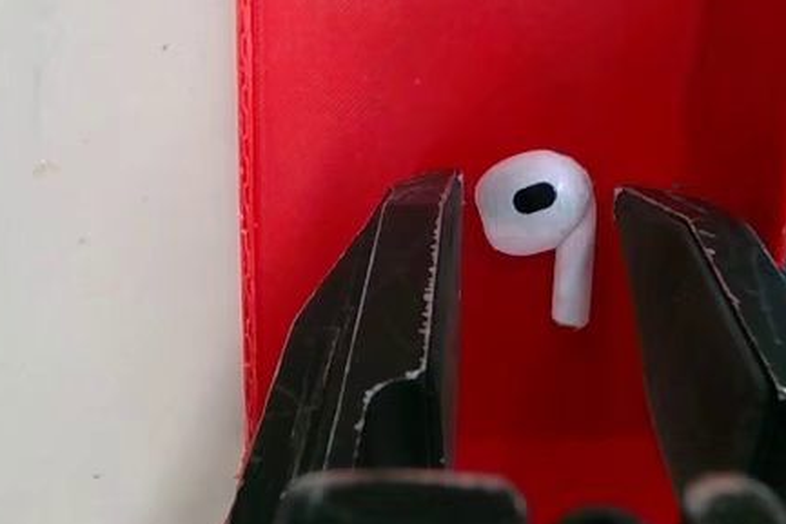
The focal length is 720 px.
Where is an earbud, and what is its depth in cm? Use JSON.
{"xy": [536, 196], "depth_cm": 10.4}
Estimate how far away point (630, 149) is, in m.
0.111
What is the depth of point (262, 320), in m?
0.109
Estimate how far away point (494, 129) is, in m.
0.107
